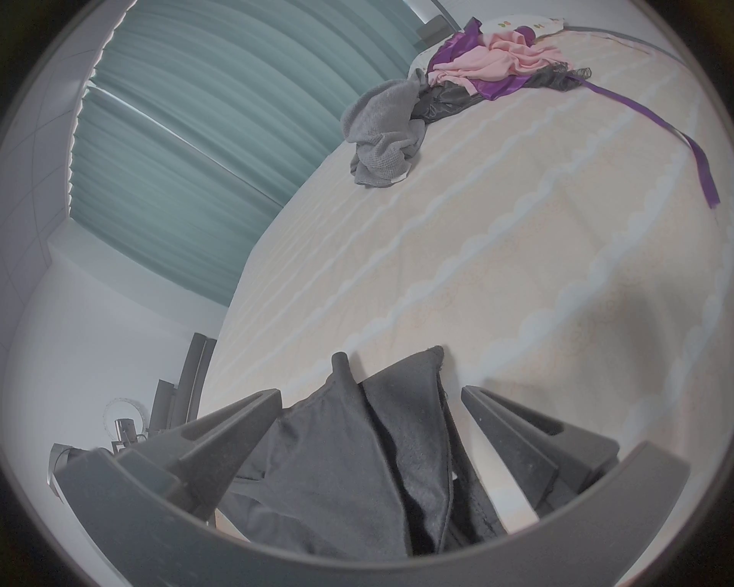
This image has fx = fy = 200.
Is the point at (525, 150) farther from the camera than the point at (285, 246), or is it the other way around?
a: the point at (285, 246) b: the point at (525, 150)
a
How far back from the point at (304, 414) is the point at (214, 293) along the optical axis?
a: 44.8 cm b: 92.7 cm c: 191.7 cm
c
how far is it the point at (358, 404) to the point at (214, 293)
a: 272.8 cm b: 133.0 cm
a
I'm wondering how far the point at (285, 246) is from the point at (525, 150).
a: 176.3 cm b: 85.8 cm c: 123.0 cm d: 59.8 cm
d
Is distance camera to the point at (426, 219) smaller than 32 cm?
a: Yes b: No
a
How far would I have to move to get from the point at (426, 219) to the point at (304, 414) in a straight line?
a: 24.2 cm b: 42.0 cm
a
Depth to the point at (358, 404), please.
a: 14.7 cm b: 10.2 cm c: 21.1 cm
a
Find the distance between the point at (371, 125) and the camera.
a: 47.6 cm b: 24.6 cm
b
